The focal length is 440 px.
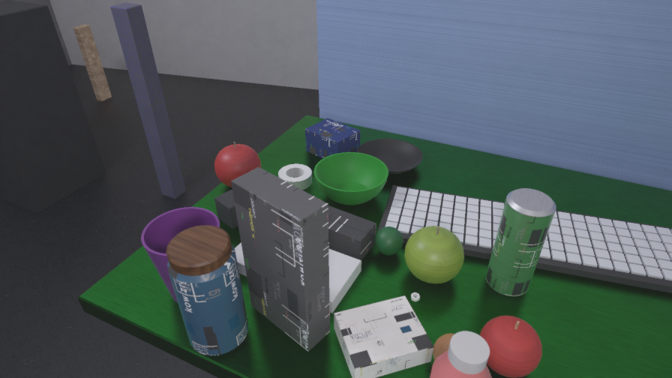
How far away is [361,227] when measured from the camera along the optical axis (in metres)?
0.61

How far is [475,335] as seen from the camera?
352 mm

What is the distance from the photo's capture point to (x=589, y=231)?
634mm

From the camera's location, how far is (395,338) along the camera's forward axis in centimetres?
46.9

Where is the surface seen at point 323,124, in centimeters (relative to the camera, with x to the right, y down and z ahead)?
(-2.4, -12.4, 84.6)

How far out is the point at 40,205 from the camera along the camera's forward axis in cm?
204.6

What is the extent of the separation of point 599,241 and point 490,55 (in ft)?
1.34

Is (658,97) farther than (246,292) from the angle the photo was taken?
Yes

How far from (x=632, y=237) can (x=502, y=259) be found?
0.24 metres

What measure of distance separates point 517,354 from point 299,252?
23.7 cm

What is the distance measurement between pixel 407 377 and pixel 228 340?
0.20 meters

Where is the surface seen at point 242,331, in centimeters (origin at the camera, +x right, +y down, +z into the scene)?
(-10.4, 15.9, 48.7)

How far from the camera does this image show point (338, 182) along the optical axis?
0.76 meters

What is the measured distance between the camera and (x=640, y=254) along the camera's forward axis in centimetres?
59.3

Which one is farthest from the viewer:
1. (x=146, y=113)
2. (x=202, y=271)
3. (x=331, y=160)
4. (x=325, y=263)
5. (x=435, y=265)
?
(x=146, y=113)

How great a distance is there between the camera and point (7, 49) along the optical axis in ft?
5.79
